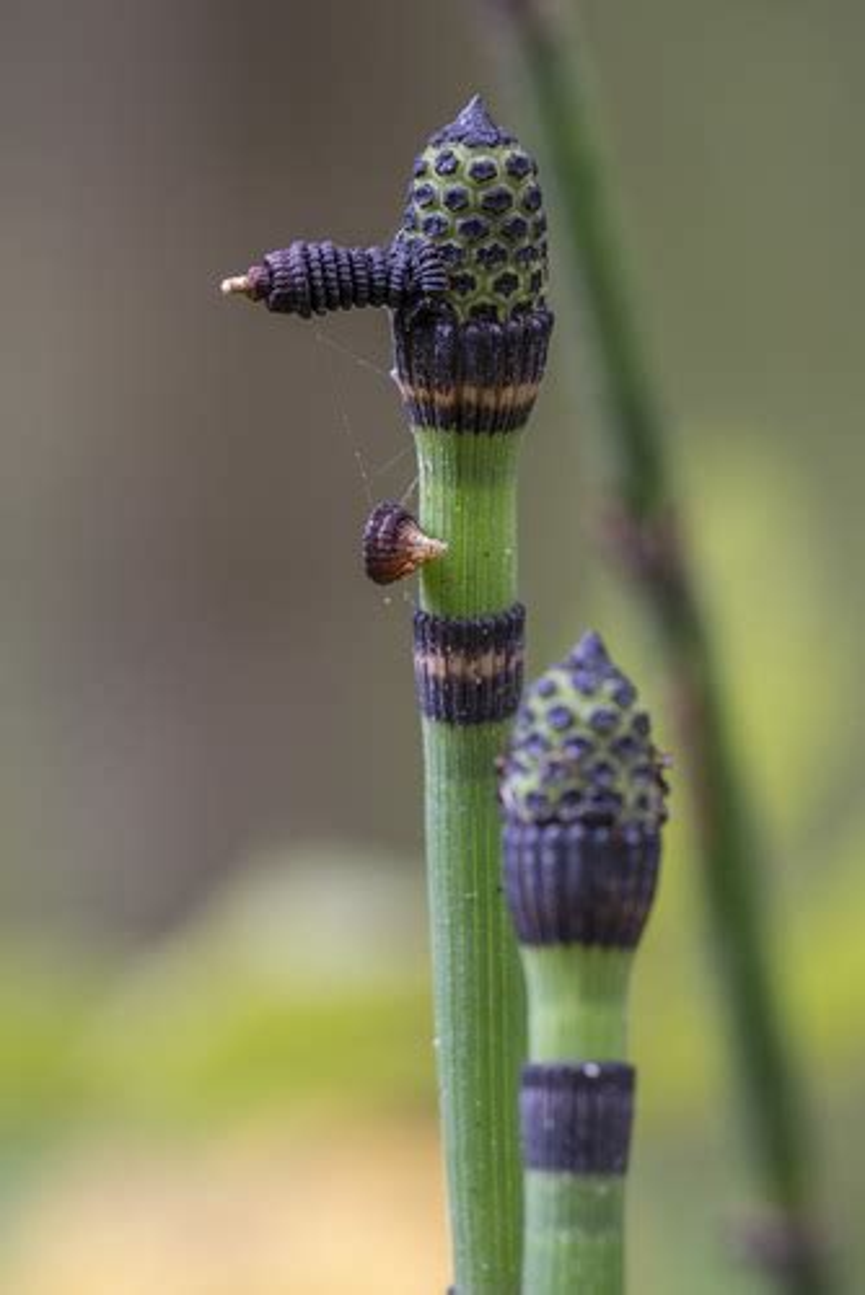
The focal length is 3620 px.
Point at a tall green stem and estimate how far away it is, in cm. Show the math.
Position in the image: (470, 874)
Endpoints: (462, 439), (485, 1293)
Apparent span = √((485 − 462)² + (1293 − 439)²) = 854 px
Real span ≈ 4.5 cm
Depth = focal length × real span / apparent span = 3620 × 4.5 / 854 = 19.1 cm
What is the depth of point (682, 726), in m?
0.22
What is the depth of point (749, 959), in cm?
21.9
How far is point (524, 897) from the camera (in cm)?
18.0
